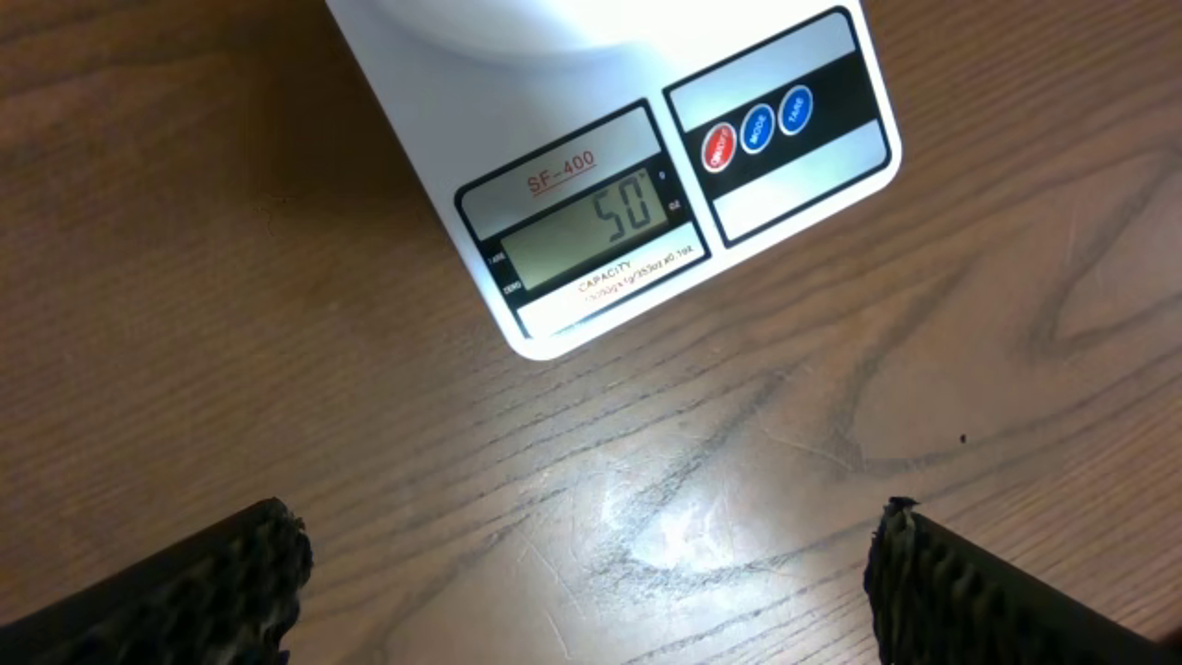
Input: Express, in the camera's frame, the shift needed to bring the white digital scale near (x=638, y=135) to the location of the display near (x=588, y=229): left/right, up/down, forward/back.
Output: 1.6 cm left / 2.9 cm down / 0.4 cm forward
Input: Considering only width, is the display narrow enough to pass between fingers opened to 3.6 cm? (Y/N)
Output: Y
